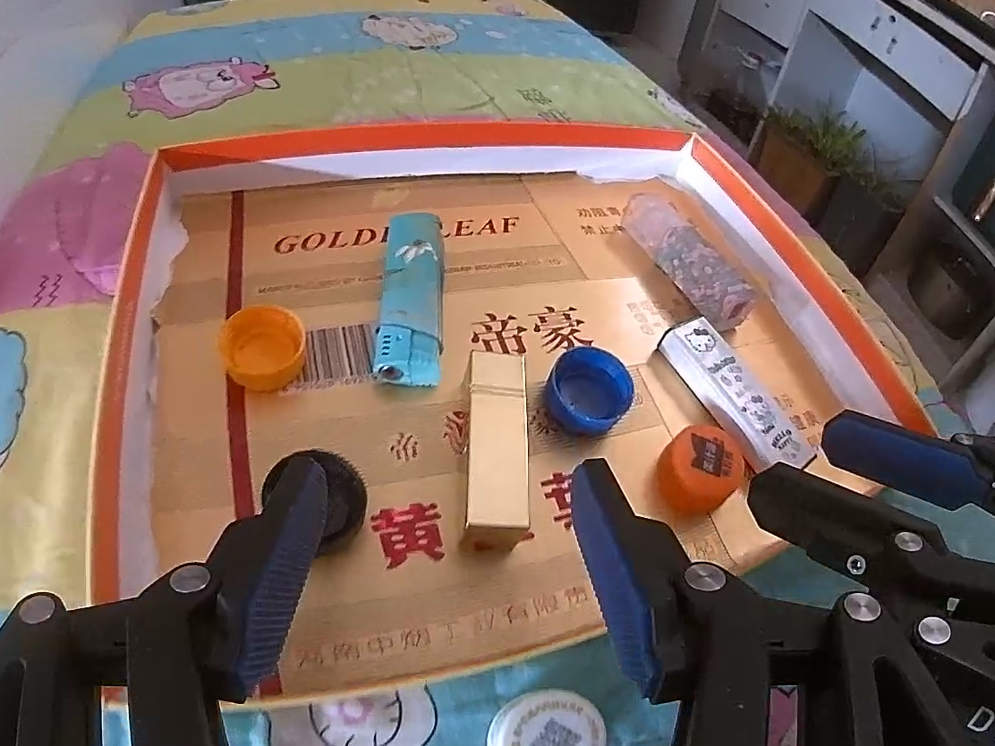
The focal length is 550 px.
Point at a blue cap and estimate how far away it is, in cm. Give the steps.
Position in the image: (589, 390)
Endpoints: (553, 365), (621, 420)
Size in the image = sqrt((621 - 553)**2 + (420 - 365)**2) = 87 px
True size ~ 3.1 cm
Depth = focal length * true size / size in the image = 550 * 3.1 / 87 = 19.6 cm
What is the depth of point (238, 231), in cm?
23.6
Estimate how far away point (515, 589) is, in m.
0.15
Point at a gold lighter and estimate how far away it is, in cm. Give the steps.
Position in the image: (497, 453)
Endpoints: (467, 449), (530, 452)
Size in the image = sqrt((530 - 467)**2 + (452 - 449)**2) = 63 px
True size ~ 1.8 cm
Depth = focal length * true size / size in the image = 550 * 1.8 / 63 = 15.7 cm
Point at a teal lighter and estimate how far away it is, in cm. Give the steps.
Position in the image: (412, 300)
Endpoints: (380, 298), (442, 301)
Size in the image = sqrt((442 - 380)**2 + (301 - 298)**2) = 62 px
True size ~ 2.3 cm
Depth = focal length * true size / size in the image = 550 * 2.3 / 62 = 20.4 cm
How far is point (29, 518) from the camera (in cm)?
13.5
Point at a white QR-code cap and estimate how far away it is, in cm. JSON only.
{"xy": [546, 741], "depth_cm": 10.9}
